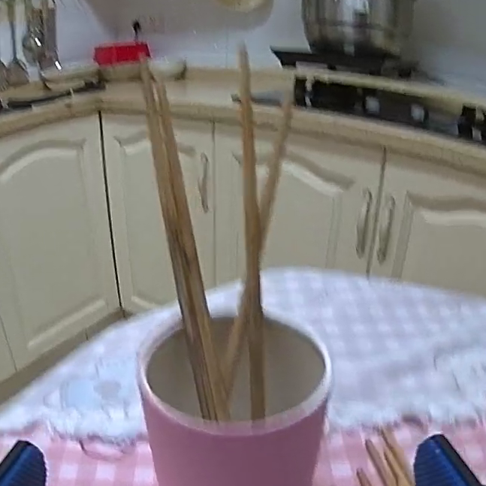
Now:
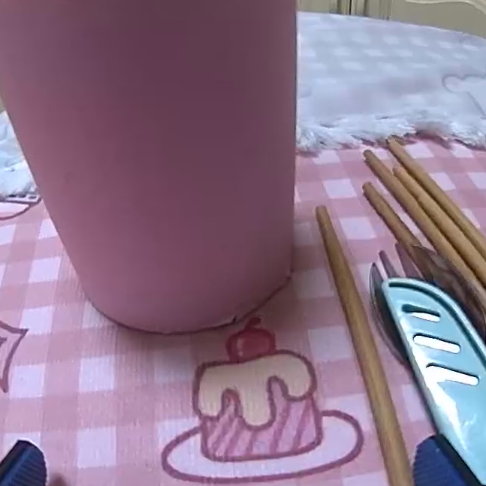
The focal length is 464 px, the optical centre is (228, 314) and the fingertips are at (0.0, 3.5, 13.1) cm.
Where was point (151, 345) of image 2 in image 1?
out of view
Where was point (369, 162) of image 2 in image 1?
[366, 445]
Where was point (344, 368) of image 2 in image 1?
out of view
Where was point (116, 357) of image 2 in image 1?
out of view
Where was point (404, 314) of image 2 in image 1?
out of view
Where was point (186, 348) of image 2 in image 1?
out of view
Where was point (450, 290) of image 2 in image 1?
out of view
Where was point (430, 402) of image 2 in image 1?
out of view
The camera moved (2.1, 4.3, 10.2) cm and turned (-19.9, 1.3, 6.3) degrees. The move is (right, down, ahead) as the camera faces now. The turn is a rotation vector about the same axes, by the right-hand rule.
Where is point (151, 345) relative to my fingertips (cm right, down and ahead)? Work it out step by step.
Same point in image 1: out of view, so can't triangulate
Estimated depth ≈ 14.4 cm
Right of the camera = (x − centre x) × depth ÷ focal length = (151 − 228) × 14.4 ÷ 464 = -2.4 cm
Down from the camera = (y − centre y) × depth ÷ focal length = (345 − 314) × 14.4 ÷ 464 = 1.0 cm
From the fingertips = (right, down, depth) − fingertips = (-2.4, 1.0, 14.4) − (0.0, 3.5, 13.1) = (-2.4, -2.5, 1.3) cm
Between the fingers? no
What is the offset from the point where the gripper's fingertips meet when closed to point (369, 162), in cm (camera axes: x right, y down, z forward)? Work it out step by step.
Same point in image 1: (366, 445)
Lens distortion: too large to triangulate
Estimated depth ≈ 19.3 cm
Right of the camera ≈ 6.3 cm
Down from the camera ≈ -6.8 cm
From the fingertips = (right, down, depth) − fingertips = (6.3, -6.8, 19.3) − (0.0, 3.5, 13.1) = (6.3, -10.3, 6.2) cm
Between the fingers? no
